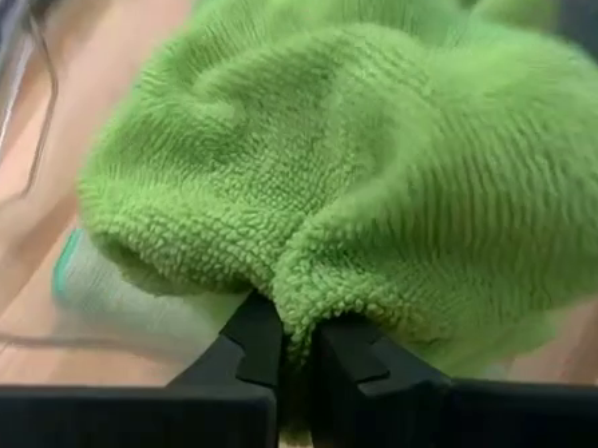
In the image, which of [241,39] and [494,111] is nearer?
[494,111]

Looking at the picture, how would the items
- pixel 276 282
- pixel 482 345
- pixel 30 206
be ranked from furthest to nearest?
pixel 30 206
pixel 482 345
pixel 276 282

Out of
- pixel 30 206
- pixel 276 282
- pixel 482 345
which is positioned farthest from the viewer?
pixel 30 206

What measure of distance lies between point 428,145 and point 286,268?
1.50 inches

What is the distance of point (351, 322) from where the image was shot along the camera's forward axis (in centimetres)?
8.1

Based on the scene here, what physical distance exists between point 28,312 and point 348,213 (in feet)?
0.779

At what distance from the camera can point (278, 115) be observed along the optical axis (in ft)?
0.348

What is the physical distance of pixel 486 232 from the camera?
0.094 metres

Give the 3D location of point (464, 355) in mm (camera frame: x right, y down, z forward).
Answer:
(40, 32, 111)

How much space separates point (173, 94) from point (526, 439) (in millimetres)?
99

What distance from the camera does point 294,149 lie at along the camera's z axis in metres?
0.104

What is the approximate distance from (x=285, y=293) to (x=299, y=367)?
1.4 centimetres

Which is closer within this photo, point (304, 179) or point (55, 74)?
point (304, 179)

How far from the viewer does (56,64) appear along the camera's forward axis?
0.905 ft

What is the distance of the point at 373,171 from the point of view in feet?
0.317

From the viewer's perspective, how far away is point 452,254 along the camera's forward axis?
96 mm

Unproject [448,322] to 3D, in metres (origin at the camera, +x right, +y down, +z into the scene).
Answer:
(0.032, 0.021, 0.097)

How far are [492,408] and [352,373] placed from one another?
0.029 meters

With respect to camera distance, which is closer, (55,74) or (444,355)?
(444,355)

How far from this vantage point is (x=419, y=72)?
9.8 cm

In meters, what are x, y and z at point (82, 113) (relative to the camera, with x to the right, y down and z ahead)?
(-0.143, -0.074, 0.272)

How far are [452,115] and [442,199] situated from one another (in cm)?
1.8

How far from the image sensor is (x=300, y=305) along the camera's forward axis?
0.279 feet
